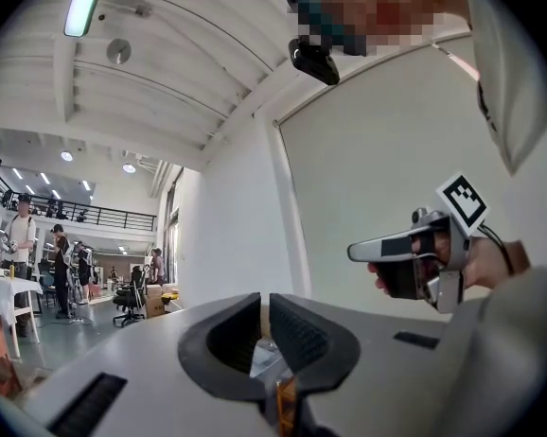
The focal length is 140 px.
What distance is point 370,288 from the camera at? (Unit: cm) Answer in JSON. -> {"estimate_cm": 65.6}
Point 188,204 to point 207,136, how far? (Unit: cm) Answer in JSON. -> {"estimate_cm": 115.5}
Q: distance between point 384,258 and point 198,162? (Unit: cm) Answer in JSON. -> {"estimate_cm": 228.6}
